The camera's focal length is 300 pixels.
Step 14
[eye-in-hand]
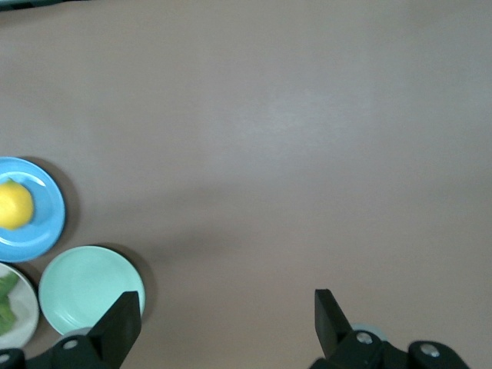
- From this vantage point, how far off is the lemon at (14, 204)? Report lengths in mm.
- The depth is 519 millimeters.
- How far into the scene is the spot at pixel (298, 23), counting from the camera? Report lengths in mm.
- It's roughly 542 millimeters from the lens.
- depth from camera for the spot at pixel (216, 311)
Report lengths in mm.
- Approximately 602 millimeters.
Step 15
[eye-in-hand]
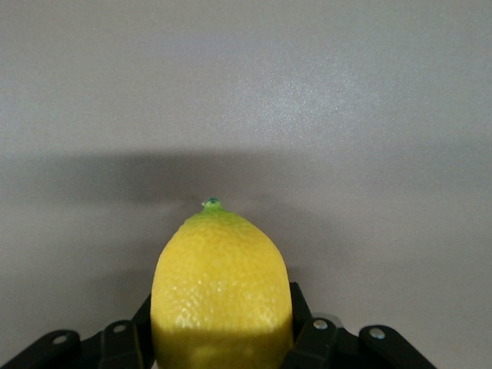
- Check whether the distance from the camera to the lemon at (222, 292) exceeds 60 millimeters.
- yes
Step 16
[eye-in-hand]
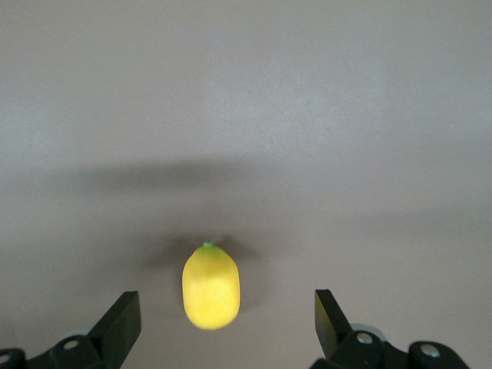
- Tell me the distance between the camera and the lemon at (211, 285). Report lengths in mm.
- The camera is 282 millimeters from the lemon at (211, 285).
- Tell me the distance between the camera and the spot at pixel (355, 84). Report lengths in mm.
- Estimated at 312 millimeters.
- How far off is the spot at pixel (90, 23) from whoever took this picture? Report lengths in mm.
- 294 millimeters from the camera.
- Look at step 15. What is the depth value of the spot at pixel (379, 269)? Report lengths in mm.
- It's roughly 174 millimeters from the lens.
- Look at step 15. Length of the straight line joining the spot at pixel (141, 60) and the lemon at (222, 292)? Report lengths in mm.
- Estimated: 122 millimeters.
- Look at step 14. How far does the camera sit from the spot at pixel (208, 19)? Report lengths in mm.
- Somewhere near 539 millimeters.
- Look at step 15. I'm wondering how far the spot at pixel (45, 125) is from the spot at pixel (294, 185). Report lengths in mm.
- Estimated: 138 millimeters.
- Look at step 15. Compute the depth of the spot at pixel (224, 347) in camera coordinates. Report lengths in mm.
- I'd estimate 110 millimeters.
